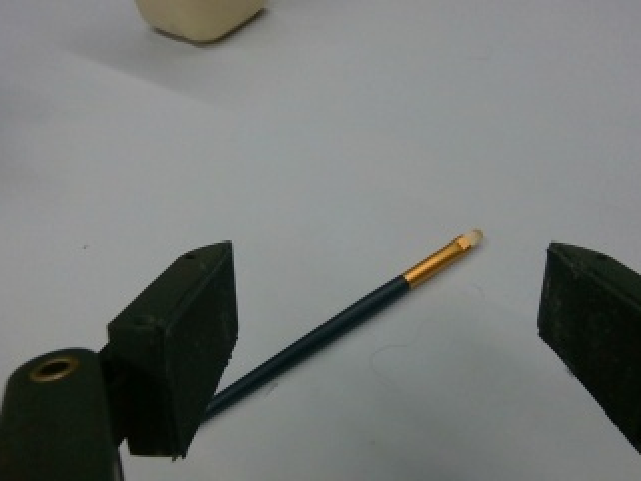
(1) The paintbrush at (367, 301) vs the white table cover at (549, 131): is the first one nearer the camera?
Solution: Yes
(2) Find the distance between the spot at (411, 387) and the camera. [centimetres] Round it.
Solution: 16
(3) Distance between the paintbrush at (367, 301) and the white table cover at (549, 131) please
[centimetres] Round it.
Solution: 15
